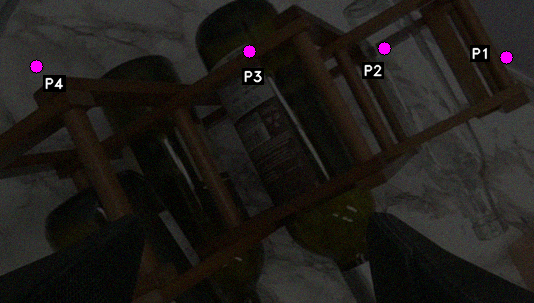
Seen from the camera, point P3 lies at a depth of 32 cm.
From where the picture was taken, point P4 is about 48 cm away.
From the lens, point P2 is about 49 cm away.
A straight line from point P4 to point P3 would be 27 cm long.
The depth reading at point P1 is 71 cm.
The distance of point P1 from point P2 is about 33 cm.
